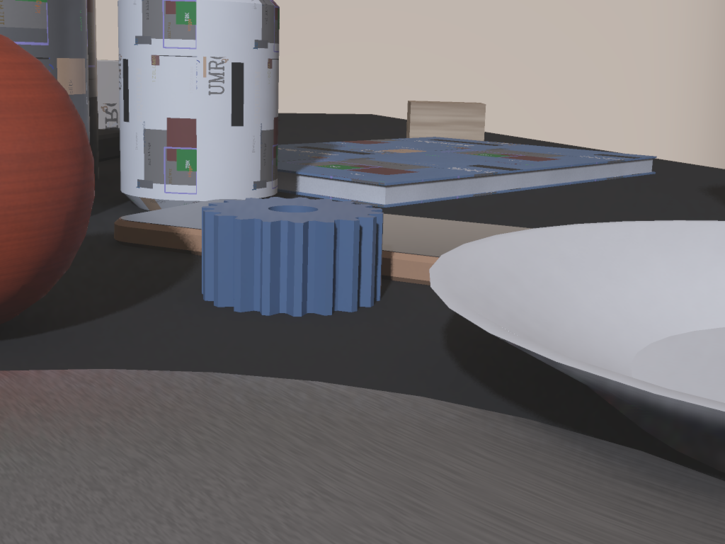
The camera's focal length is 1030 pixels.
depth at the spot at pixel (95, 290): 0.27 m
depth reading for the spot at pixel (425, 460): 0.13 m
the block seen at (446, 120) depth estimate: 0.75 m
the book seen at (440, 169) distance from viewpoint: 0.50 m
